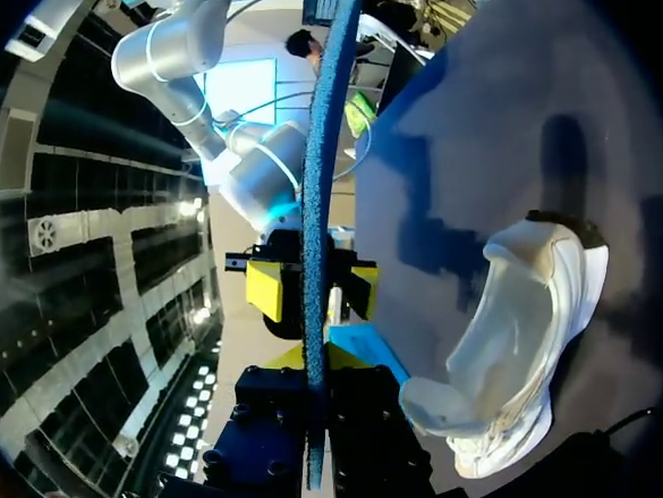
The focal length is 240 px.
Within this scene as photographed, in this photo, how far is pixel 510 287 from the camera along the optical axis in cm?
15.1

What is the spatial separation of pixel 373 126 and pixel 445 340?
2.177 feet

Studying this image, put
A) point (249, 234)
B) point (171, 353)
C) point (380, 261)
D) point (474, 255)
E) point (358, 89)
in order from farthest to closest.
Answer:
point (171, 353)
point (249, 234)
point (358, 89)
point (380, 261)
point (474, 255)

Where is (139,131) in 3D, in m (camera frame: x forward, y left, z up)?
(3.114, 3.671, 2.332)

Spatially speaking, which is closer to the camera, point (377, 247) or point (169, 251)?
point (377, 247)

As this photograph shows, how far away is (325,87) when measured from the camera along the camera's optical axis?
0.171ft

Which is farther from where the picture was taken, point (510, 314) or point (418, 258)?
point (418, 258)

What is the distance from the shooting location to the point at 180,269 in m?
5.079

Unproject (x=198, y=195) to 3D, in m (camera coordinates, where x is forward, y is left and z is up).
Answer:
(5.502, 3.459, 1.417)

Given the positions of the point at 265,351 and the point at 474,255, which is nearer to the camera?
the point at 474,255

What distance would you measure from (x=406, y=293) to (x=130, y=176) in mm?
4917

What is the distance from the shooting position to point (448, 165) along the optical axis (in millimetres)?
345

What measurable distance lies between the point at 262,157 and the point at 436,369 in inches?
17.69

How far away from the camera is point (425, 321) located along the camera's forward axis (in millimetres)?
414

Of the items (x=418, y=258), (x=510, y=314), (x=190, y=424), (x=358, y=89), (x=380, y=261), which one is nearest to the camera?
(x=510, y=314)

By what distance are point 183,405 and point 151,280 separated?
112.98 inches

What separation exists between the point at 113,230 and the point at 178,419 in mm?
4016

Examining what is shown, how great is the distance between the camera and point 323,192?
6.1cm

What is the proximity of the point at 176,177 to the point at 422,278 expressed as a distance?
595.7 centimetres

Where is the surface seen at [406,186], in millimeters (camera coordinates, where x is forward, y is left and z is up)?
(510, -169, 140)

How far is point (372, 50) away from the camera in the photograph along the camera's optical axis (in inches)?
49.87

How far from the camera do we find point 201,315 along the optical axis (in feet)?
19.458

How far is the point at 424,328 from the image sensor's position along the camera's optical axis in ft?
1.367
